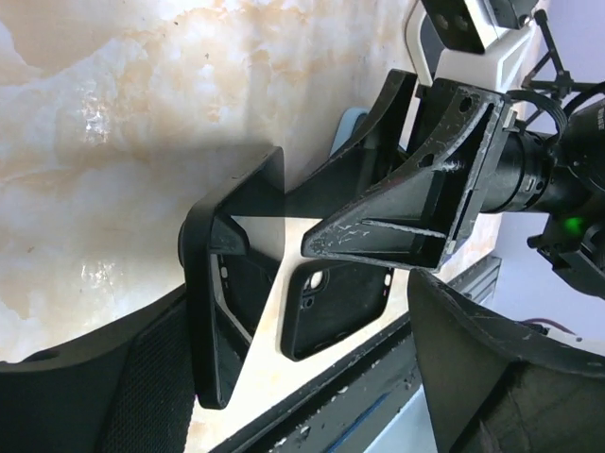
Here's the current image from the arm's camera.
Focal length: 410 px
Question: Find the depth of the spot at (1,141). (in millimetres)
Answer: Approximately 143 millimetres.

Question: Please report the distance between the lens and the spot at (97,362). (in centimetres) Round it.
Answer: Estimated at 7 centimetres.

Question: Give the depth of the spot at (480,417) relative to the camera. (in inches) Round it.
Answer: 3 inches, roughly.

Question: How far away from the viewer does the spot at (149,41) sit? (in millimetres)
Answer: Roughly 174 millimetres.

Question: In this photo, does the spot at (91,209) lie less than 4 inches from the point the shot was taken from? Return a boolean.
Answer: False

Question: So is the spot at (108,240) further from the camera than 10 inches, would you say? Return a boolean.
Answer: False

